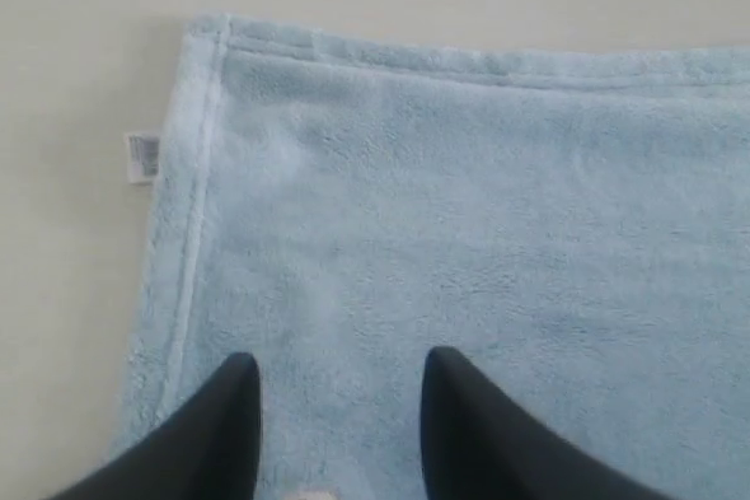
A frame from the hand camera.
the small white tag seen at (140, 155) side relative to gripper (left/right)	left
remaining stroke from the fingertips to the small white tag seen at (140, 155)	20.0cm
